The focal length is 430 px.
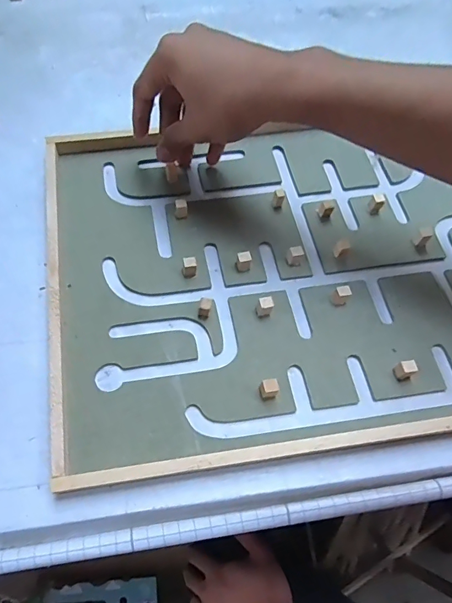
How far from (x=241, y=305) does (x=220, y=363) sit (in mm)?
50

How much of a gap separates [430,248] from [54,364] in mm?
305

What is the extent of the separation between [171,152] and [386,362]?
232 mm

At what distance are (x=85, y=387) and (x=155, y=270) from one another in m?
0.106

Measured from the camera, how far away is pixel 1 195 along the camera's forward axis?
356 millimetres

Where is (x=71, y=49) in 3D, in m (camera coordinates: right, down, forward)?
(-0.167, -0.268, 0.465)

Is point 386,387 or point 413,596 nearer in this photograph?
point 386,387

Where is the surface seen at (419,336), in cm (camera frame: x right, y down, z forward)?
(13.9, 2.7, 32.6)

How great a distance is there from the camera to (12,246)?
333mm

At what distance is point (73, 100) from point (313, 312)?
31.5cm

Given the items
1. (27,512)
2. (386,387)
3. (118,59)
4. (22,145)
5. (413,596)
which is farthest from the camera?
(413,596)

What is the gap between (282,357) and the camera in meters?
0.309

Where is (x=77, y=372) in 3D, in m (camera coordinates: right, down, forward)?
(-0.105, 0.051, 0.288)

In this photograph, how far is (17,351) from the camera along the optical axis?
28.7 centimetres

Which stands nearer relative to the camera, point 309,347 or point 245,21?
point 309,347

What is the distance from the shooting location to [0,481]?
249 millimetres

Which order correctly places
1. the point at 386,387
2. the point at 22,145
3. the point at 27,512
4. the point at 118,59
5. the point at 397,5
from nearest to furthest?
1. the point at 27,512
2. the point at 386,387
3. the point at 22,145
4. the point at 118,59
5. the point at 397,5

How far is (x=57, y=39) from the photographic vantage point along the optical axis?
0.470 m

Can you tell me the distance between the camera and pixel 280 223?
0.371 m

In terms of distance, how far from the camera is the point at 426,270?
35.8cm

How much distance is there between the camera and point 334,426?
28.5 centimetres

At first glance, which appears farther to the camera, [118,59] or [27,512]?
[118,59]

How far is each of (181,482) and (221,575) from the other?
25.9cm
